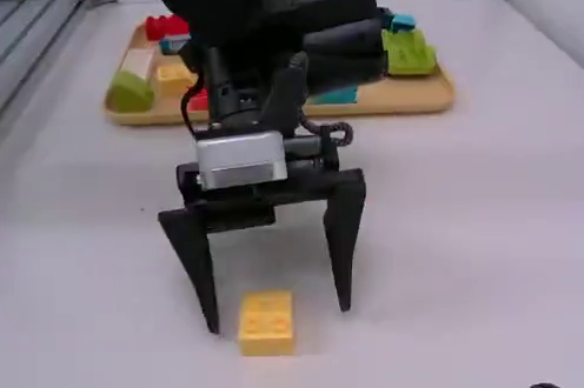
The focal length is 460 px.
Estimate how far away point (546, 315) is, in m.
0.308
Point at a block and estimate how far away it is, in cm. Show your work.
Pixel: (266, 320)
Edge pixels: (263, 292), (267, 355)
Span in the image = √((267 − 263)² + (355 − 292)²) = 63 px
Actual span ≈ 4.0 cm
Depth = focal length × actual span / span in the image = 460 × 4.0 / 63 = 29.2 cm
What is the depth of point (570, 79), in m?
0.552
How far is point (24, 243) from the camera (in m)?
0.354
